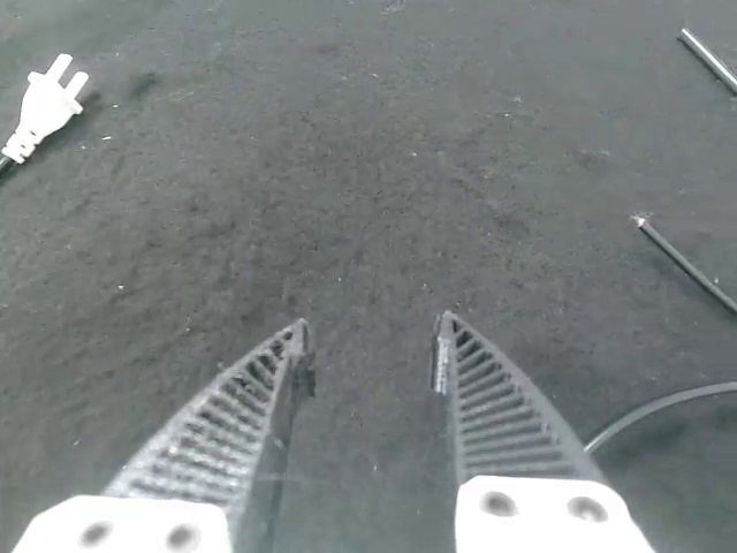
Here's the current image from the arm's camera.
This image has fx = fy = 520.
Query: Estimate the camera's range to point (58, 462).
Result: Somewhere near 0.170 meters.
Query: Any idea how far the two-prong plug at pixel (45, 106) is from point (645, 74)?
Result: The distance is about 0.273 meters.
Query: Along the viewing direction, how far away is point (519, 90)?
Result: Around 0.239 meters.
Query: Measure the straight-line distance from point (58, 462) to point (458, 249).
Result: Roughly 0.155 meters in a straight line.
Query: Is the two-prong plug at pixel (45, 106) farther from the camera than point (458, 249)? Reply YES or NO.
Result: YES
Query: Is point (645, 74) farther from the camera than point (641, 269)? Reply YES or NO.
Result: YES
Query: So how far away from us is point (536, 305) in this picture?
Result: Depth: 0.186 meters.
